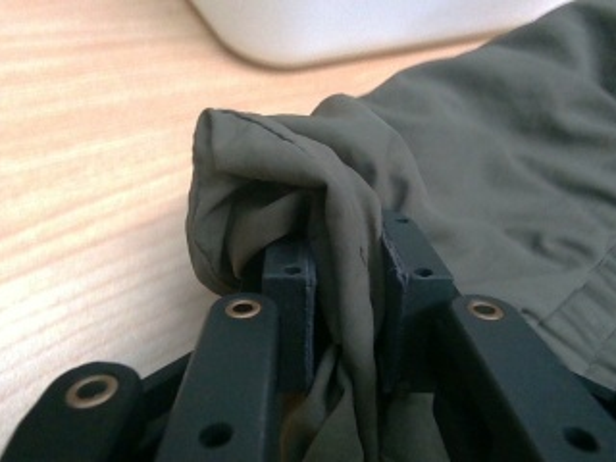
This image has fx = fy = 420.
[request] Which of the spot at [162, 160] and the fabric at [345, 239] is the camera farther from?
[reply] the spot at [162, 160]
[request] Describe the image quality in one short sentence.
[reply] The image is somewhat soft and grainy, with fairly even lighting.
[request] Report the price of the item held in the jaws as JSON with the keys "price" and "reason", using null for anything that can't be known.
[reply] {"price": null, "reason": "The price can't be told from the photo."}
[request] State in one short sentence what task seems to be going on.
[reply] A gripper is grasping a piece of cloth, perhaps to move or fold it.
